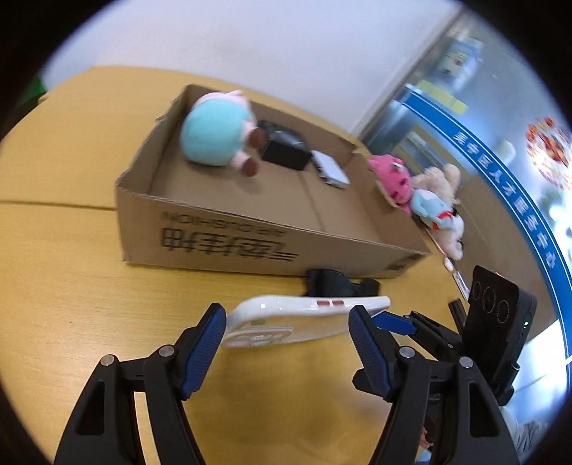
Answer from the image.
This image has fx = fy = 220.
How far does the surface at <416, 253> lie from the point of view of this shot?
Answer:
roughly 28.2 centimeters
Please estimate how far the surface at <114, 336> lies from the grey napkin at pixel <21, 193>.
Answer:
I don't see any grey napkin in this image.
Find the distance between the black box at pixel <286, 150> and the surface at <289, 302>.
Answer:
roughly 31.7 centimeters
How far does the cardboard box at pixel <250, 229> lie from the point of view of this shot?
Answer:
roughly 15.5 centimeters
